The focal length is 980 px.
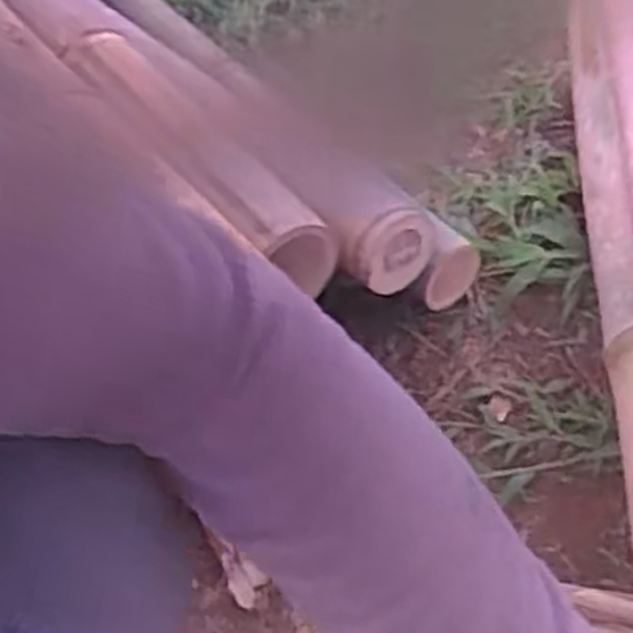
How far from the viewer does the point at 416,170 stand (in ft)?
3.141

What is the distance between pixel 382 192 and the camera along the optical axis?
76.1 centimetres

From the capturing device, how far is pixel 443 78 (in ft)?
3.363

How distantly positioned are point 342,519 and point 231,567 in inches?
15.32

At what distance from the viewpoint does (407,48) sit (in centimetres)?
106.1

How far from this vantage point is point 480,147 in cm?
97.3

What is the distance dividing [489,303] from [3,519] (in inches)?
22.87

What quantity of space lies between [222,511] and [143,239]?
114 millimetres

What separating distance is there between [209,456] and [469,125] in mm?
706

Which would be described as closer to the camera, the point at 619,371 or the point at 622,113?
the point at 619,371

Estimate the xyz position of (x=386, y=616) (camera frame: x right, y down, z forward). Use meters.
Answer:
(0.026, 0.110, 0.347)

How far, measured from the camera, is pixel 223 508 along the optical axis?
37.1 centimetres

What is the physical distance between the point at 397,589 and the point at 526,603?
47 millimetres

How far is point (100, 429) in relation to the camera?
34.3cm

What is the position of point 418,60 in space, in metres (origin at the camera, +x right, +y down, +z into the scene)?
(0.108, -0.261, 1.045)

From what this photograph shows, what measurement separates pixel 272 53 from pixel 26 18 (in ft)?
0.983

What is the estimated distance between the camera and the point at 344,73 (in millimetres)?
1072

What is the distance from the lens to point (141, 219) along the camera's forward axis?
318 millimetres

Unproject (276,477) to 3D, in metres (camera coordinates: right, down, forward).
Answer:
(-0.014, 0.057, 0.344)
